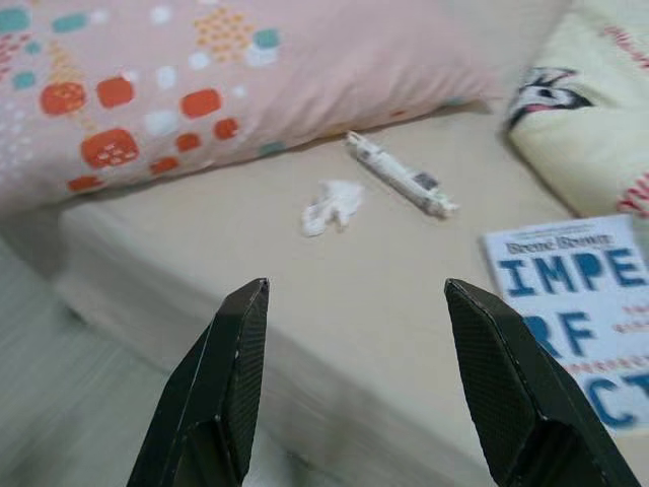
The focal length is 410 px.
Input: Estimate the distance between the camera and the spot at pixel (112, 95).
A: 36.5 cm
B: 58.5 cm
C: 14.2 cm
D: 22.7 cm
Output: A
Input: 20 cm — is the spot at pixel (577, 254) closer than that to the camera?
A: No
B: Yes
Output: A
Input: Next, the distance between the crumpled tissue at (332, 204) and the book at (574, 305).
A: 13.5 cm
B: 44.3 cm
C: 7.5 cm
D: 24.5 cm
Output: D
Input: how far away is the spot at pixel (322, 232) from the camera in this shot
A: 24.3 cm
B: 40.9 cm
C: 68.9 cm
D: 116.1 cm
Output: B
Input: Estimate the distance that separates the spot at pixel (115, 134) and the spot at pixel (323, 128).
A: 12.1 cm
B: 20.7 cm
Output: B
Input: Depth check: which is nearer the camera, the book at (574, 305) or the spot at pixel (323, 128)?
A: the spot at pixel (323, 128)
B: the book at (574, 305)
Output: B
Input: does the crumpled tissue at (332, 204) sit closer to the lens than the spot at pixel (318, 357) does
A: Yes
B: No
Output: B
